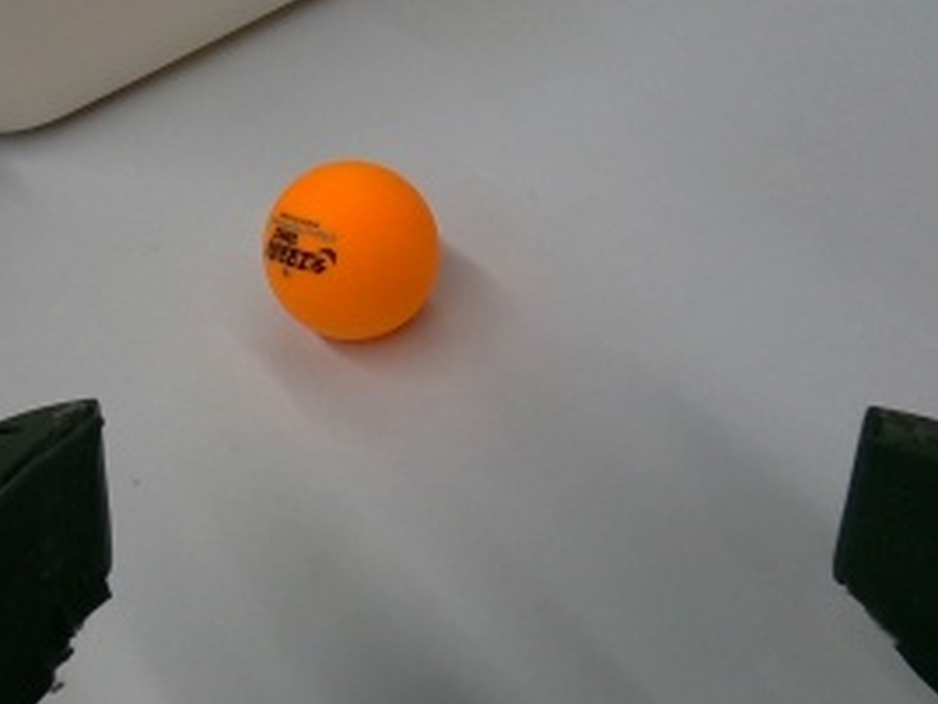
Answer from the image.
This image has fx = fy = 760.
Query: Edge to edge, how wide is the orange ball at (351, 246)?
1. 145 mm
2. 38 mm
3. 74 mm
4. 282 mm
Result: 2
